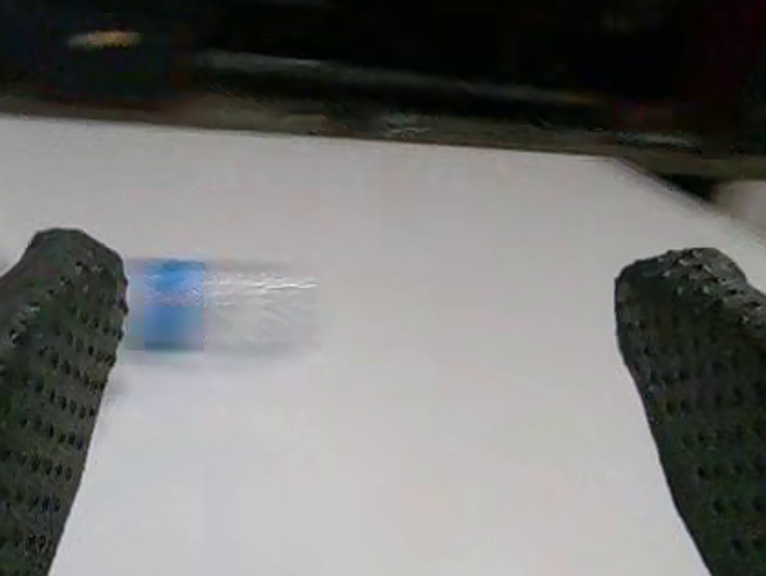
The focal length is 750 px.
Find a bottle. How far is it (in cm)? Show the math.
Pixel: (187, 305)
Opposite edges: (220, 351), (222, 263)
Apparent size = sqrt((222 - 220)^2 + (351 - 263)^2) = 88 px
Real size ≈ 4.8 cm
Distance = focal length * real size / apparent size = 750 * 4.8 / 88 = 40.9 cm
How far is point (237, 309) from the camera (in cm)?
40.2
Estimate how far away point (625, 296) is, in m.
0.102
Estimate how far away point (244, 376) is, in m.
0.389
